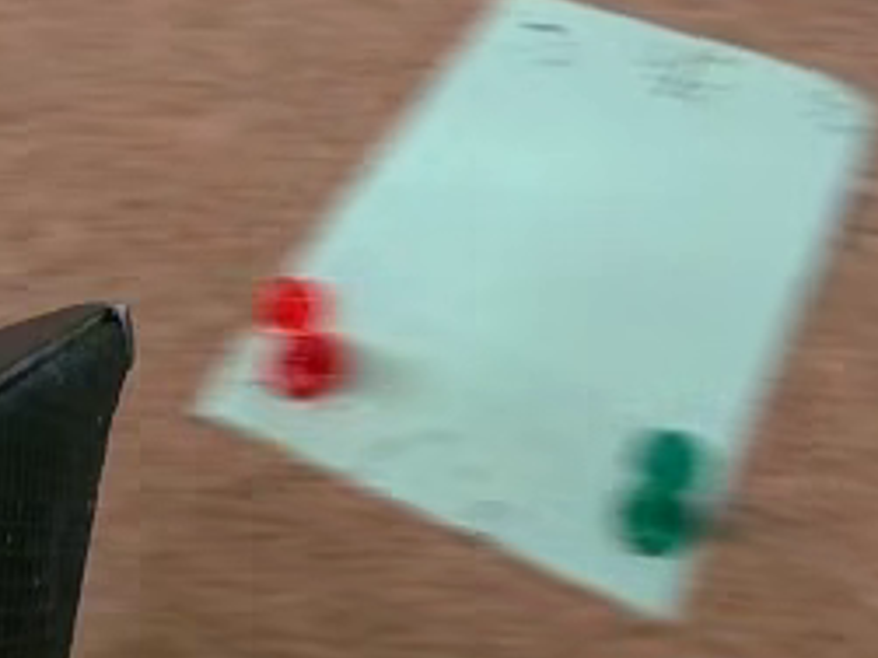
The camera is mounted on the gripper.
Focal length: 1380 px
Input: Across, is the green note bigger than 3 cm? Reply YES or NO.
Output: YES.
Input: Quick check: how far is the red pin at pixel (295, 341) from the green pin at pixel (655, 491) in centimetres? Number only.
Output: 3.7
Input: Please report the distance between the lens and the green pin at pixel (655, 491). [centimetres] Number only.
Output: 13.0
